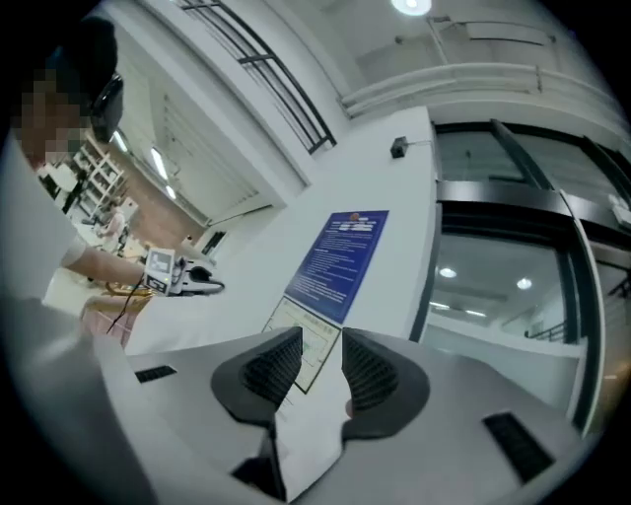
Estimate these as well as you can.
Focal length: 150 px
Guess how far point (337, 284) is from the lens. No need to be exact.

It's roughly 0.48m from the lens.

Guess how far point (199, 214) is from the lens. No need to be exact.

It's roughly 4.85m from the lens.

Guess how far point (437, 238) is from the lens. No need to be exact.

It's roughly 0.67m from the lens.

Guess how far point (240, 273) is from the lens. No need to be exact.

It's roughly 0.98m from the lens.

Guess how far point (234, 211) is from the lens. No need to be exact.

It's roughly 2.54m from the lens.

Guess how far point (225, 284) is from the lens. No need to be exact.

It's roughly 1.02m from the lens.

